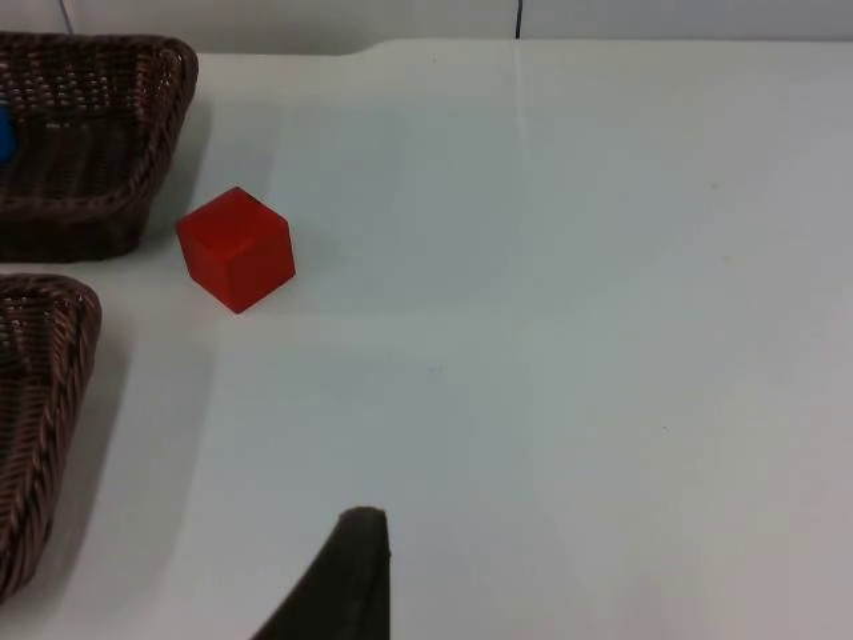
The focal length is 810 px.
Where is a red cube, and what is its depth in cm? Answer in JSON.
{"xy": [235, 240], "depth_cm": 49.1}
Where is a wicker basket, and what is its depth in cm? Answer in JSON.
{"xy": [99, 103], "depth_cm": 61.3}
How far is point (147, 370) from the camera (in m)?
0.487
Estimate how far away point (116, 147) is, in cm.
59.9
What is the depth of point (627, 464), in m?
0.445
